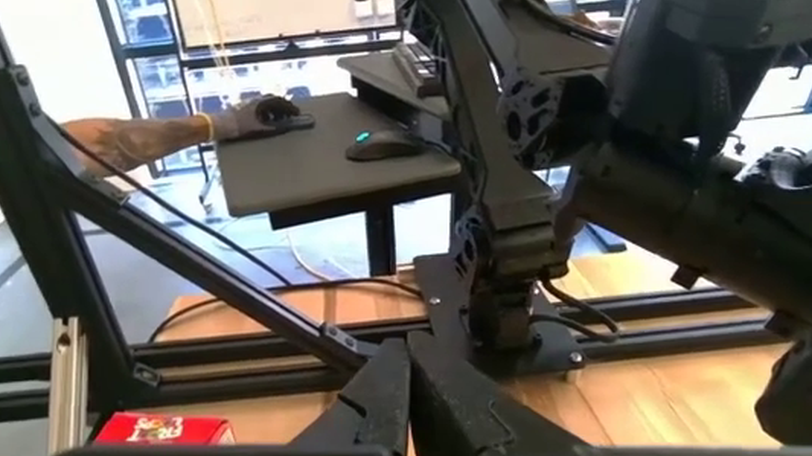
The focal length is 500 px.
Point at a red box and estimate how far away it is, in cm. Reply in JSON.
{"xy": [140, 427], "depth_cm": 27.2}
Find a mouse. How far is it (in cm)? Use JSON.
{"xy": [384, 144], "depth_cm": 79.5}
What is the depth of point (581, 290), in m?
0.538
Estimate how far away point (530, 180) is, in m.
0.382
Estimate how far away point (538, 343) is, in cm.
44.7
